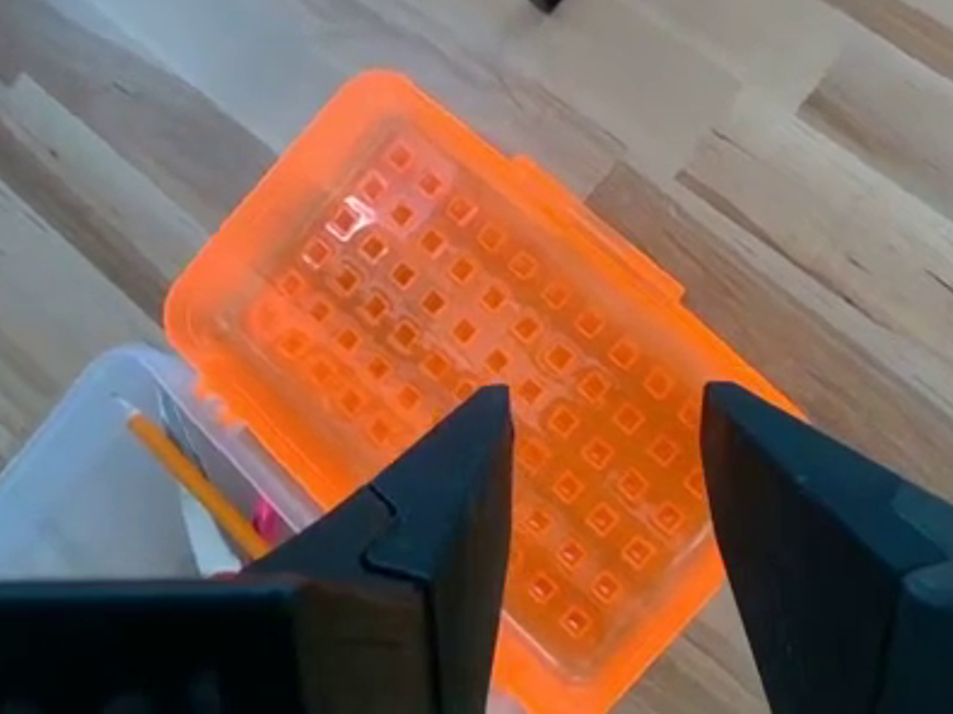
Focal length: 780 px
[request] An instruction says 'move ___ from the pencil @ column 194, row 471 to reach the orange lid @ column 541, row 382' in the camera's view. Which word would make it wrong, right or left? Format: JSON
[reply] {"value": "left"}
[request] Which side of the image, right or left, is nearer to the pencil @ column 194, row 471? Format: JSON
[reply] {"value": "left"}
